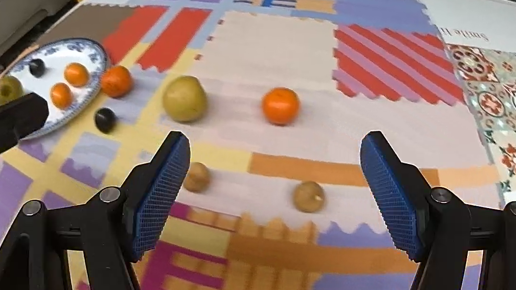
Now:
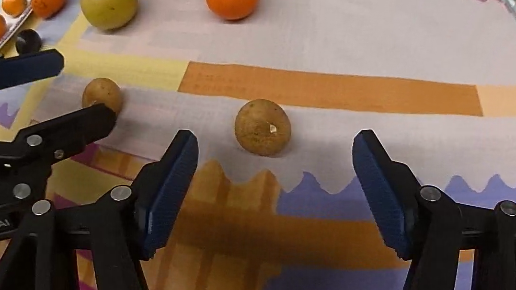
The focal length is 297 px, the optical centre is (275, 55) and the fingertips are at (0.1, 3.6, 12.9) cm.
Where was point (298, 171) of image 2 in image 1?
[328, 221]
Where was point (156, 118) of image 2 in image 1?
[235, 190]
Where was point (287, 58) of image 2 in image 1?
[318, 152]
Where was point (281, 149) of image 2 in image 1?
[318, 208]
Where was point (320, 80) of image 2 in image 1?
[340, 167]
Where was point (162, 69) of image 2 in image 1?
[233, 156]
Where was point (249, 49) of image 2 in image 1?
[293, 145]
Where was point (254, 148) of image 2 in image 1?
[303, 208]
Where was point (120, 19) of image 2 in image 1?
[194, 115]
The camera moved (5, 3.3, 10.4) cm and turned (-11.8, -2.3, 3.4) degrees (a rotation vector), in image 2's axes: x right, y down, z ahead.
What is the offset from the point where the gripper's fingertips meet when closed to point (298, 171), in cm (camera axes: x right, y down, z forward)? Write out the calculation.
In image 1: (328, 221)
Lens distortion: too large to triangulate
Depth ≈ 13.9 cm
Right of the camera ≈ 1.1 cm
Down from the camera ≈ 5.8 cm
Offset = (right, down, depth) − fingertips = (1.1, 5.8, 13.9) − (0.1, 3.6, 12.9) = (1.0, 2.2, 1.0) cm
Between the fingers? no
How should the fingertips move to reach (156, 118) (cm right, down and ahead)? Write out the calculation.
In image 1: (235, 190)
Lens distortion: large, but it mostly cancels out here
Without the rotation = (235, 190) rotated by (11.8, 2.3, -3.4) degrees = (255, 123)
Shift in x = 255 − 156 = 99 px
Pixels from centre = 255 − 275 = -20 px
Depth = (focal length × move right − pixels from centre × move ahead) ÷ shift = (297 × 5 − (-20) × 10.4) ÷ 99 = (1485 − (-208)) ÷ 99 = 1693 ÷ 99 = 17.1 cm
Right of the camera ≈ -7.4 cm
Down from the camera ≈ 3.9 cm
Offset = (right, down, depth) − fingertips = (-7.4, 3.9, 17.1) − (0.1, 3.6, 12.9) = (-7.5, 0.3, 4.2) cm
Between the fingers? no
